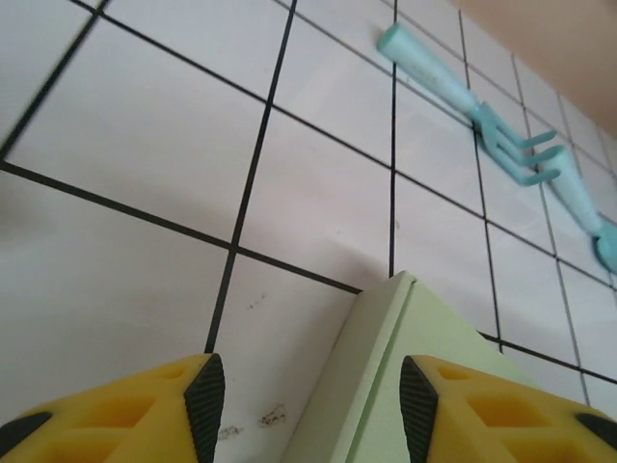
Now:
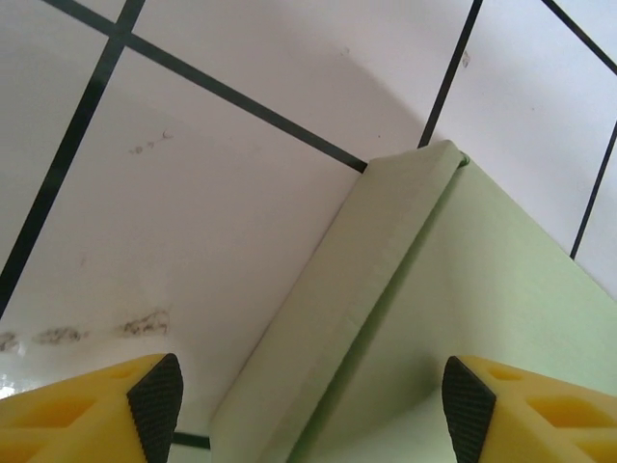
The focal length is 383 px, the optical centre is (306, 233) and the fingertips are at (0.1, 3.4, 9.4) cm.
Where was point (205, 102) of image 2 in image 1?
[278, 274]
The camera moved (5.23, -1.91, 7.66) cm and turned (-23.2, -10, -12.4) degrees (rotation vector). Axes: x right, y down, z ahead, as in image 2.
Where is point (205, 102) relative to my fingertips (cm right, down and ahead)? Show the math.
In image 1: (278, 274)
Lens distortion: small
Without the rotation = (278, 274) rotated by (23.2, 10, 12.4) degrees = (355, 116)
Parallax in x = 355 - 205 = 150 px
Pixels from centre = 355 - 306 = 49 px
Depth = (focal length * move right - pixels from centre * move ahead) / parallax = (383 * 5.23 - 49 * 7.66) / 150 = (2003.09 - 375.34) / 150 = 1627.75 / 150 = 10.9 cm
Right of the camera = (x - centre x) * depth / focal length = (205 - 306) * 10.9 / 383 = -2.9 cm
Down from the camera = (y - centre y) * depth / focal length = (102 - 233) * 10.9 / 383 = -3.7 cm
From the fingertips = (right, down, depth) - fingertips = (-2.9, -3.7, 10.9) - (0.1, 3.4, 9.4) = (-3.0, -7.1, 1.5) cm
Would closing now pinch that exact spot? no
